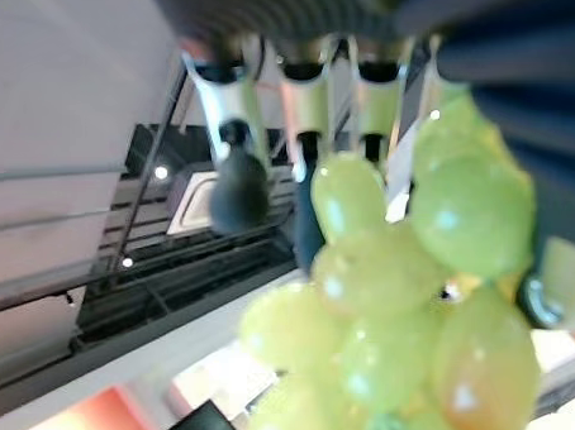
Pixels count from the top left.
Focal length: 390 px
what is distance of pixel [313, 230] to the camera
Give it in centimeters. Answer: 13.9 cm or so.
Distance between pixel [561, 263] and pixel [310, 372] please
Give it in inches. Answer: approx 2.5 in
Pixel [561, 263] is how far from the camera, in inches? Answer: Roughly 2.5 in from the viewpoint.
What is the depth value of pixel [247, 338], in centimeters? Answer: I'd say 10.9 cm.
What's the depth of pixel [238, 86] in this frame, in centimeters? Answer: Pixel [238, 86] sits about 11.5 cm away.
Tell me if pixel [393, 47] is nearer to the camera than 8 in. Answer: Yes.
